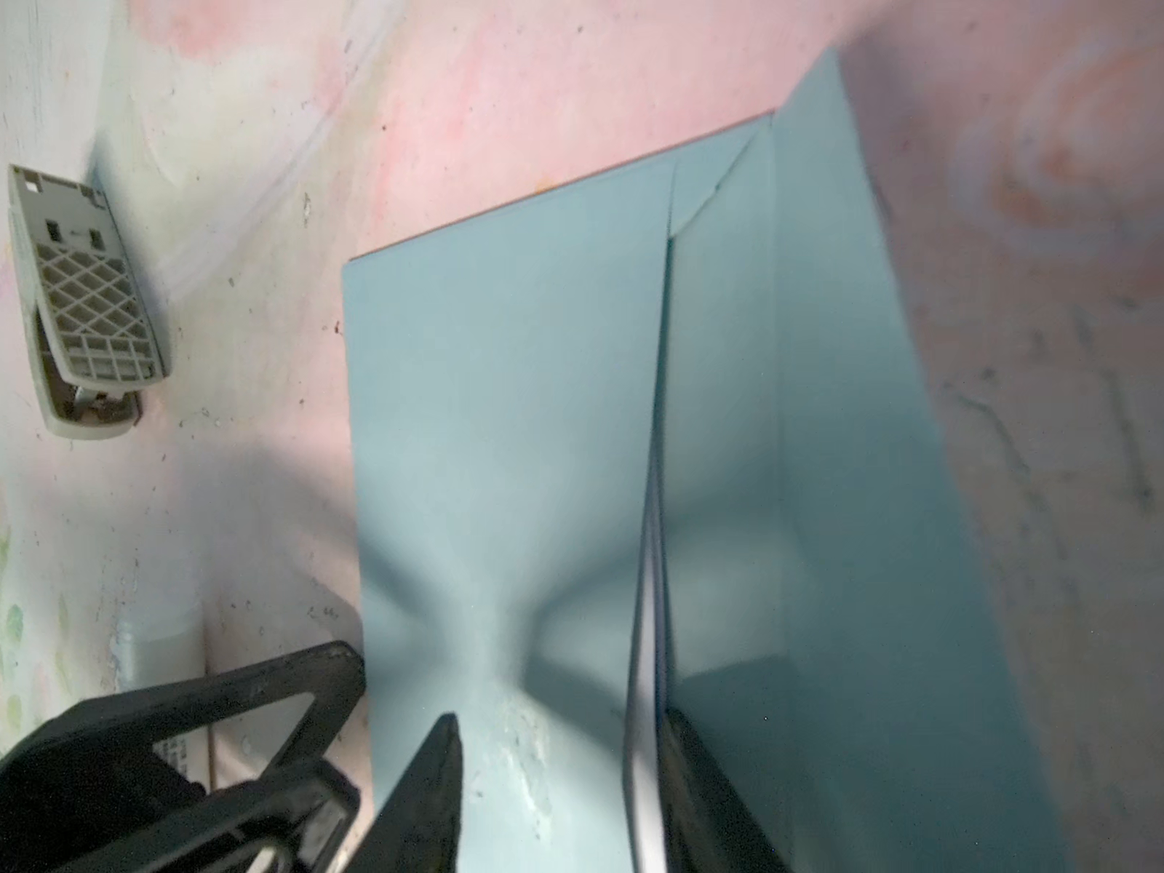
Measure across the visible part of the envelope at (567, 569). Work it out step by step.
Physical span ≈ 13.9 cm
Endpoints: (364, 628), (942, 461)
Span in the image = √((942 - 364)² + (628 - 461)²) = 602 px
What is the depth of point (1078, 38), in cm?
6.3
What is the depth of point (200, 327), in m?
0.19
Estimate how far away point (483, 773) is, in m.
0.12
